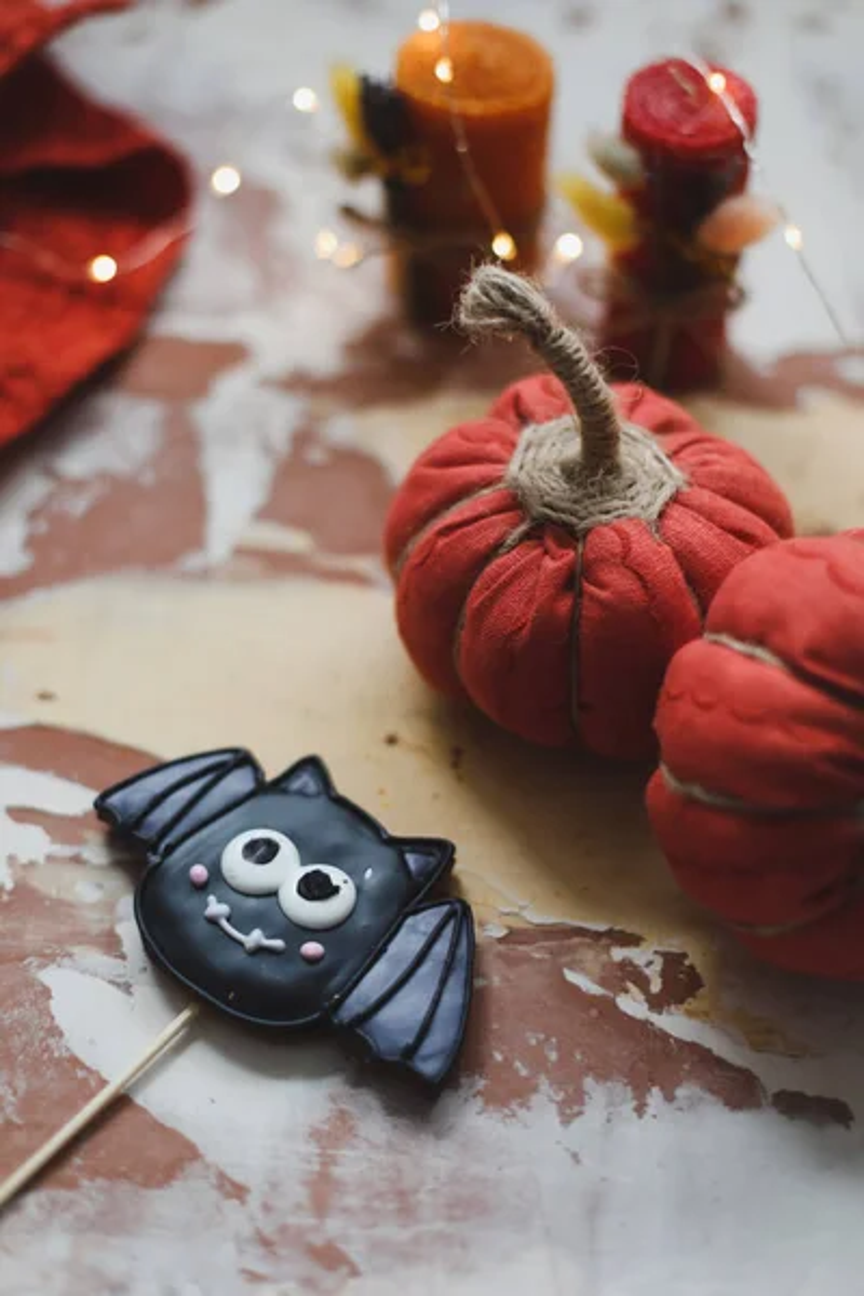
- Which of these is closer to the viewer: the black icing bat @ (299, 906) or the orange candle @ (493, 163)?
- The black icing bat.
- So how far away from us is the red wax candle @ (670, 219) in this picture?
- About 0.642 metres.
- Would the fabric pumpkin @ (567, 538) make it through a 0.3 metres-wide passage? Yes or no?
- Yes.
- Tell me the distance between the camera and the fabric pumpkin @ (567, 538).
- About 0.553 metres.
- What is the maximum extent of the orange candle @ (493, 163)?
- About 0.098 metres.
